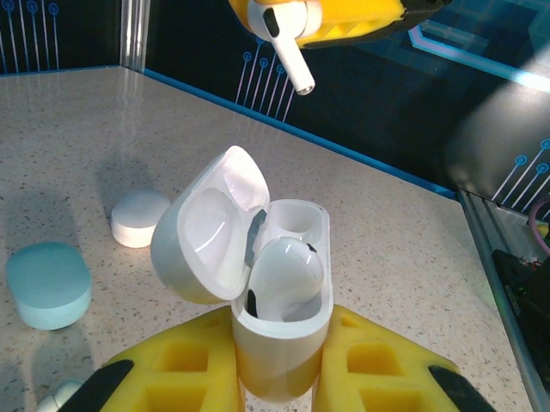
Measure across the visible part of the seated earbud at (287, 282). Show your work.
True size ≈ 1.4 cm
Edge pixels: (253, 268), (315, 295)
Apparent size = √((315 − 253)² + (295 − 268)²) = 68 px
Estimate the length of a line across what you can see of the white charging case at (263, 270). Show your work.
True size ≈ 4.3 cm
Edge pixels: (193, 181), (322, 345)
Apparent size = √((322 − 193)² + (345 − 181)²) = 209 px
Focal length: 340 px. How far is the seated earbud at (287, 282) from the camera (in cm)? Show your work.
Distance from the camera = focal length × true size ÷ apparent size = 340 × 1.4 ÷ 68 = 7.0 cm
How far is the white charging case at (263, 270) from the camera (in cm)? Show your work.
Distance from the camera = focal length × true size ÷ apparent size = 340 × 4.3 ÷ 209 = 7.0 cm
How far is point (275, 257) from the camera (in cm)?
6.7
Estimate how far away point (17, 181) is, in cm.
30.0
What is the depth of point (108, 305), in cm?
22.3
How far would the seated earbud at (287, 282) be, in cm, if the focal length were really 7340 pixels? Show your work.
Distance from the camera = focal length × true size ÷ apparent size = 7340 × 1.4 ÷ 68 = 151.1 cm
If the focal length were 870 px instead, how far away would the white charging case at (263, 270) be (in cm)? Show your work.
Distance from the camera = focal length × true size ÷ apparent size = 870 × 4.3 ÷ 209 = 17.9 cm
